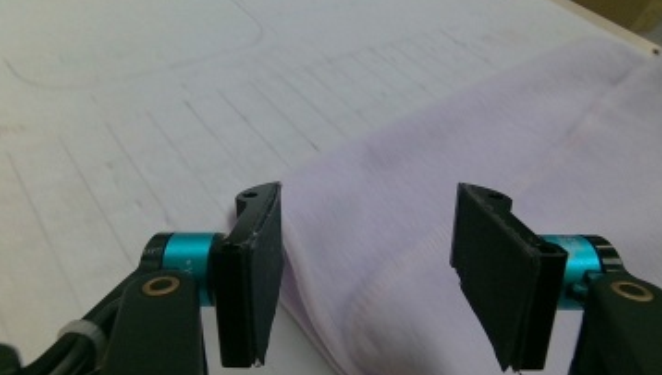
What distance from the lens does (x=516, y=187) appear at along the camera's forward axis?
0.702 feet

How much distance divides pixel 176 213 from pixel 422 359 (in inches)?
4.27

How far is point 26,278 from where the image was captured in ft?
0.429

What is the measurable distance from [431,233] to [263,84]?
126 millimetres

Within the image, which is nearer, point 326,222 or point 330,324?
point 330,324

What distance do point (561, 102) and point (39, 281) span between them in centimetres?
31.5

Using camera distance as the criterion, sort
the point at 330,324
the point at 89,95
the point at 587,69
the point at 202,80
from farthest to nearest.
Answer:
the point at 587,69, the point at 202,80, the point at 89,95, the point at 330,324

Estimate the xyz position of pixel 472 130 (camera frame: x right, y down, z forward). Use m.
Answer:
(0.084, -0.034, 0.240)

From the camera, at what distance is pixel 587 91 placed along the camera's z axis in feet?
0.990

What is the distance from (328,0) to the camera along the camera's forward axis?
320mm

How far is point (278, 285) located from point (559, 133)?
0.236 metres

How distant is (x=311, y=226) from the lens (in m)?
0.167

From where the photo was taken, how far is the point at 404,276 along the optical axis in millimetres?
159

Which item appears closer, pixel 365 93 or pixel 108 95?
pixel 108 95

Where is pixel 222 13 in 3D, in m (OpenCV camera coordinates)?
(-0.074, -0.118, 0.273)

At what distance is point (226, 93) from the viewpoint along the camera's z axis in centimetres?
21.7

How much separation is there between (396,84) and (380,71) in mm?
16

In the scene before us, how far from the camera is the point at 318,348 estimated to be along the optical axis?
0.446ft

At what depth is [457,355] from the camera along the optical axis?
144 mm

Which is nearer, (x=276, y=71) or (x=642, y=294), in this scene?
(x=642, y=294)

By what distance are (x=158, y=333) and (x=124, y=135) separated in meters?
0.151

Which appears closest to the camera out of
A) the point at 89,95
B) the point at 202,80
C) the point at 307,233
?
the point at 307,233

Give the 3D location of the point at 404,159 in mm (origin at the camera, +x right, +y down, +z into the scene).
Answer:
(38, -14, 210)
